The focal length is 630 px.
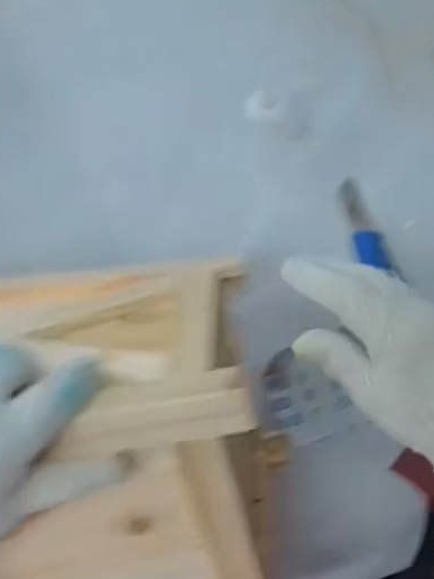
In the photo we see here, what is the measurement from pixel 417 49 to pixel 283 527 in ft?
1.511

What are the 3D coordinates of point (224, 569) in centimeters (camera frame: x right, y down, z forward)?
(0.5, 17.4, 37.9)

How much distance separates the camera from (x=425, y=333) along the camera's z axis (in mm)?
351

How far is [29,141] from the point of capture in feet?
2.200

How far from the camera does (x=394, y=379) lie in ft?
1.169

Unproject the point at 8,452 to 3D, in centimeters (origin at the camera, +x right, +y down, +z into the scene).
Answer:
(-9.3, 7.6, 30.3)

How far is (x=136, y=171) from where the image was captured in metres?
0.638

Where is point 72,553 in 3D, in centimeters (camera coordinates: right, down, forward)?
(-8.4, 15.8, 37.9)

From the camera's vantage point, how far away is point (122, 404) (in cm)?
33.3

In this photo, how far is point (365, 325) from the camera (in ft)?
1.185

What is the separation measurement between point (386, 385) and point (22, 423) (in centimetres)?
19.4

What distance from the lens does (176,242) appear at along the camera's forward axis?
2.047 feet

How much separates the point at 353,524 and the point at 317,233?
0.901 feet

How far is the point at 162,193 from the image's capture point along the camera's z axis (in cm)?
62.8

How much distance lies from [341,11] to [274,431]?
1.295 feet

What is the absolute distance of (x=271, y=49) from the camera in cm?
61.4
